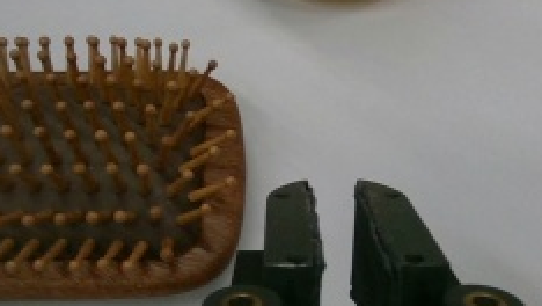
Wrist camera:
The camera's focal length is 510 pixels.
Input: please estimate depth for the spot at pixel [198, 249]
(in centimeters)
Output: 14.3 cm, roughly.
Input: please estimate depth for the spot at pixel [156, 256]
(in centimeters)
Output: 14.1 cm, roughly.
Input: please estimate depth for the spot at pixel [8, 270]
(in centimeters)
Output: 13.6 cm, roughly.
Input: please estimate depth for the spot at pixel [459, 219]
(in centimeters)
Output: 16.6 cm, roughly.
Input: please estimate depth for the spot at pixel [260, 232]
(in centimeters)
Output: 16.1 cm, roughly.
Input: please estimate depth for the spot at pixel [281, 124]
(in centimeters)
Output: 18.9 cm, roughly.
